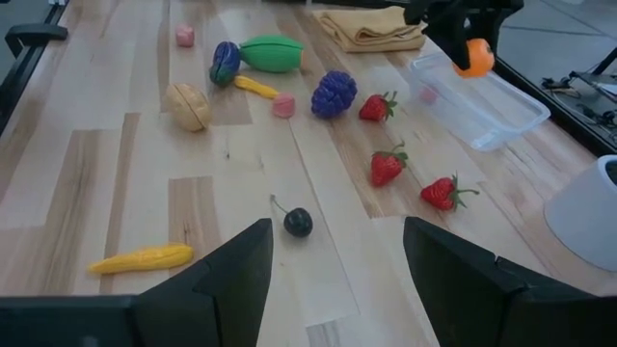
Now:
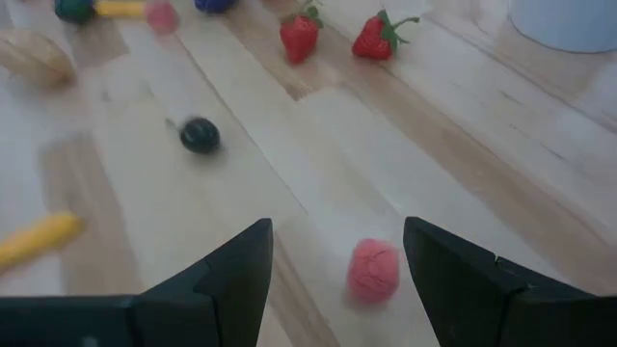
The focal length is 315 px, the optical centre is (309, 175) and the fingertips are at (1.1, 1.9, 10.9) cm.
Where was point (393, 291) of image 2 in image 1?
out of view
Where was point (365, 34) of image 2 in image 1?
[436, 188]
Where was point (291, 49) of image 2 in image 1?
[378, 176]
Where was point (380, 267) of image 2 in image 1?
out of view
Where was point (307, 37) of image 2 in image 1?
[393, 172]
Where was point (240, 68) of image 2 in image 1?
[333, 173]
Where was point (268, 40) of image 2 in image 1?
[359, 158]
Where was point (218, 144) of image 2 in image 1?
[309, 233]
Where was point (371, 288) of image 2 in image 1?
out of view
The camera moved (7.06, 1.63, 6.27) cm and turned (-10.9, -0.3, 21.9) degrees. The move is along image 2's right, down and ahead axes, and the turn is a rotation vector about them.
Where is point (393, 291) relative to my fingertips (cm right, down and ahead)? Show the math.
Match in image 1: out of view, so can't triangulate
Depth ≈ 14.3 cm
Right of the camera = (x − centre x) × depth / focal length = (393 − 309) × 14.3 / 315 = 3.8 cm
Down from the camera = (y − centre y) × depth / focal length = (291 − 175) × 14.3 / 315 = 5.3 cm
Offset = (right, down, depth) − fingertips = (3.8, 5.3, 14.3) − (1.1, 1.9, 10.9) = (2.7, 3.4, 3.4) cm
If I closed now, would that point be between the fingertips? no
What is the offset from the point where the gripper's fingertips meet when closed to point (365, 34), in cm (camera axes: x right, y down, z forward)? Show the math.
Match in image 1: (436, 188)
Lens distortion: small
Corrected for the turn = (436, 188) rotated by (10.9, 0.3, -21.9) degrees = (425, 79)
Disparity in x = 425 − 365 = 60 px
Pixels from centre = 425 − 309 = 116 px
Depth = (focal length × move right − pixels from centre × move ahead) / disparity = (315 × 7.06 − 116 × 6.27) / 60 = (2223.9 − 727.32) / 60 = 1496.58 / 60 = 24.9 cm
Right of the camera = (x − centre x) × depth / focal length = (365 − 309) × 24.9 / 315 = 4.4 cm
Down from the camera = (y − centre y) × depth / focal length = (34 − 175) × 24.9 / 315 = -11.1 cm
Offset = (right, down, depth) − fingertips = (4.4, -11.1, 24.9) − (1.1, 1.9, 10.9) = (3.3, -13.0, 14.0) cm
If I closed now, would that point be between the fingertips? no
